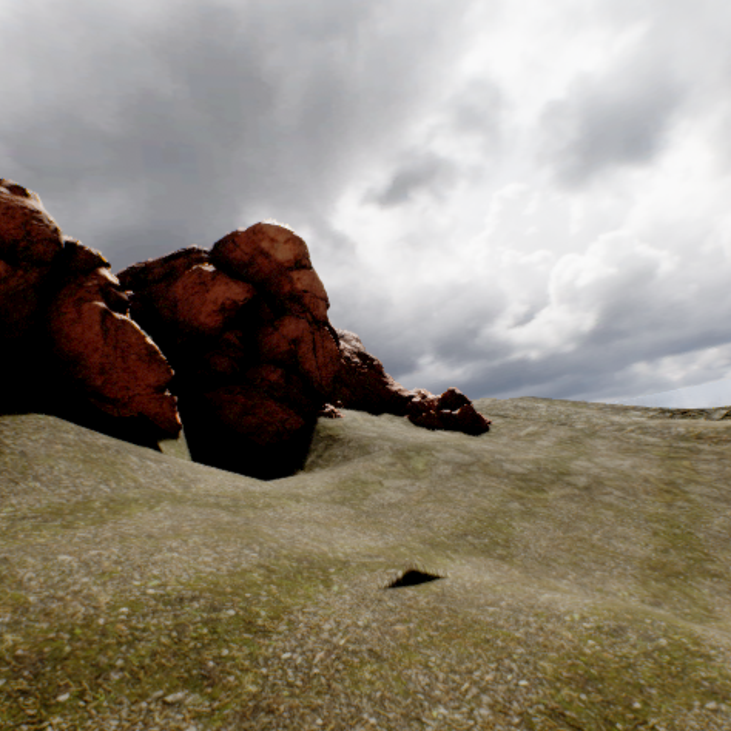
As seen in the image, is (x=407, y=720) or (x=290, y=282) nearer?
(x=407, y=720)

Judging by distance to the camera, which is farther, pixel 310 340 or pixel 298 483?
pixel 310 340

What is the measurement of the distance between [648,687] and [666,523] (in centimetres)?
862

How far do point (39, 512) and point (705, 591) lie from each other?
419 inches

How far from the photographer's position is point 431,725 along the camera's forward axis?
3.51m

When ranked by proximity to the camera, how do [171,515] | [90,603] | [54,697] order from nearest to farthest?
[54,697] → [90,603] → [171,515]

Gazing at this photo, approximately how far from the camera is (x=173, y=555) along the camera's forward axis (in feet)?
17.5

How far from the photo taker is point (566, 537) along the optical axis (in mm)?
10174

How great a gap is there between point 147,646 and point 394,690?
198 centimetres

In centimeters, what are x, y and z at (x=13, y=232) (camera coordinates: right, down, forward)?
(-734, -275, 1031)

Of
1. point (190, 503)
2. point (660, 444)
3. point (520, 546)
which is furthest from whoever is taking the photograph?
point (660, 444)

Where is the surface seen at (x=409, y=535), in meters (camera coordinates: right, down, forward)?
(0.78, 3.06, 8.71)

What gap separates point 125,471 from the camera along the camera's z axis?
835cm

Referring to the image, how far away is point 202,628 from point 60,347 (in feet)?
28.5

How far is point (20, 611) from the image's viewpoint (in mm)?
3970

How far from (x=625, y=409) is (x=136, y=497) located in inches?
2382

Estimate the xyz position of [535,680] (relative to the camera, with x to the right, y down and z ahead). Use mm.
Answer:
(1474, 2740, 4190)

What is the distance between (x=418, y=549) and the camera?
7.94 meters

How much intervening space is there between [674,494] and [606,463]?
2429 mm

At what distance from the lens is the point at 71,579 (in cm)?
447

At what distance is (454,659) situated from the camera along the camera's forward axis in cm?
431

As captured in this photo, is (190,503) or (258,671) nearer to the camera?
(258,671)

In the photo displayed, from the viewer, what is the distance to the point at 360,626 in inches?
179
